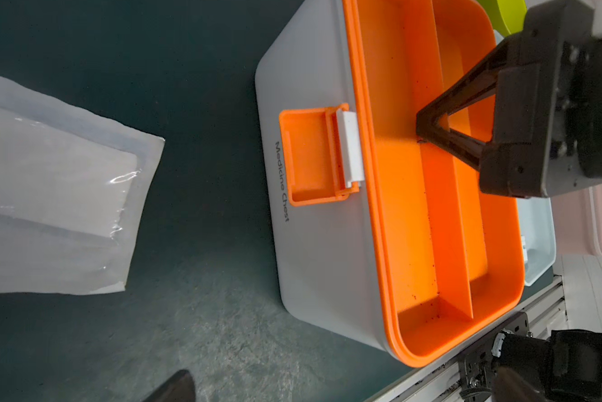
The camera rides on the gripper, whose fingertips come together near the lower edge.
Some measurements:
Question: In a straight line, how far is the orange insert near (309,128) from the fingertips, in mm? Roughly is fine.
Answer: 106 millimetres

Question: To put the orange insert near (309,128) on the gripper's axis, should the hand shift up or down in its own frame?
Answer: up

